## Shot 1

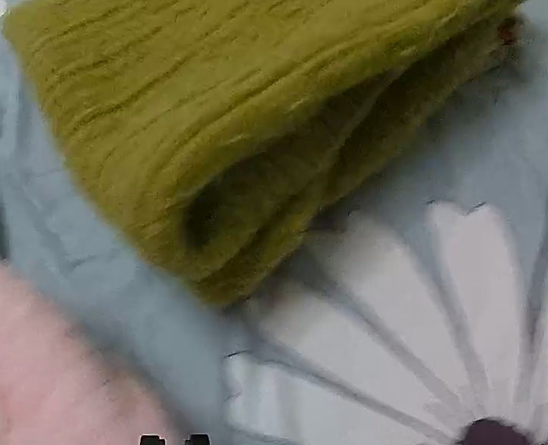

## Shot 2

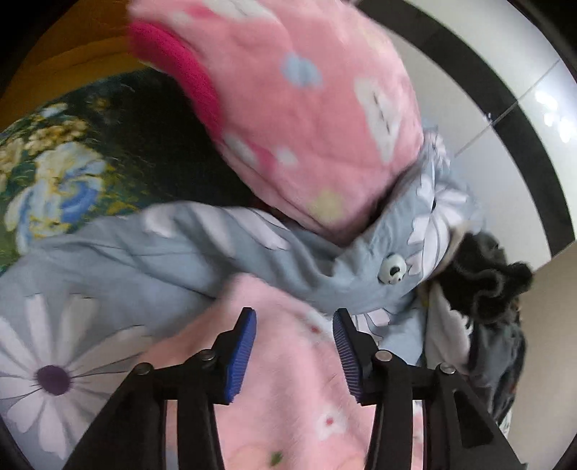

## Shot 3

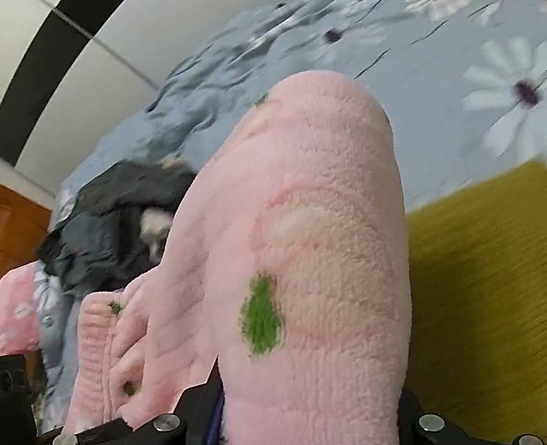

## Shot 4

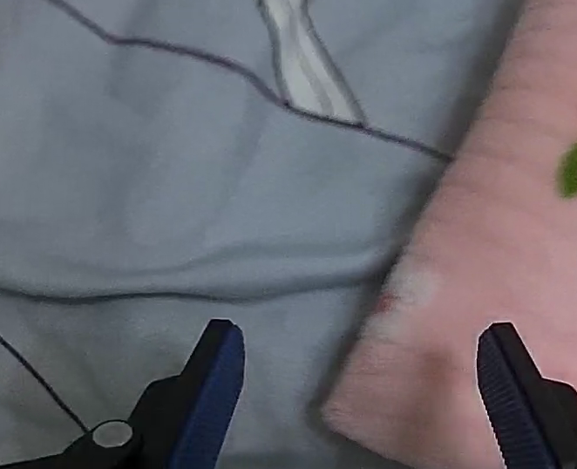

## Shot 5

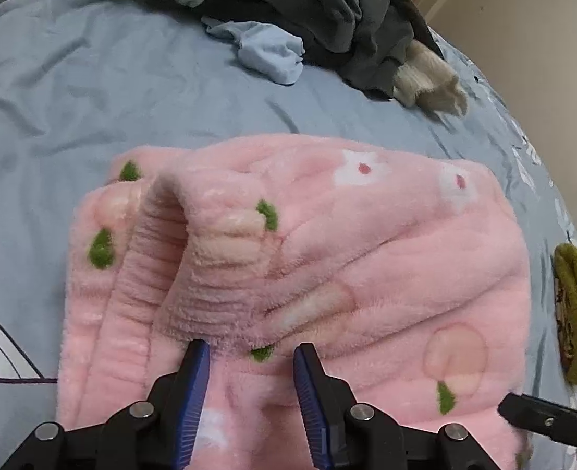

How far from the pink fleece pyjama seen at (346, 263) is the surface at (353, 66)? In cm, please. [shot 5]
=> 31.0 cm
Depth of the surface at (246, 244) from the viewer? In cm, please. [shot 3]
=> 10.0 cm
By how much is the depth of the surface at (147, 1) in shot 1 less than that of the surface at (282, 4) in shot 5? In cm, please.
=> 9.5 cm
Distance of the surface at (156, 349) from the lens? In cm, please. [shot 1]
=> 18.7 cm
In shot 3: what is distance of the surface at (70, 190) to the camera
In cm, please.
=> 107.5 cm
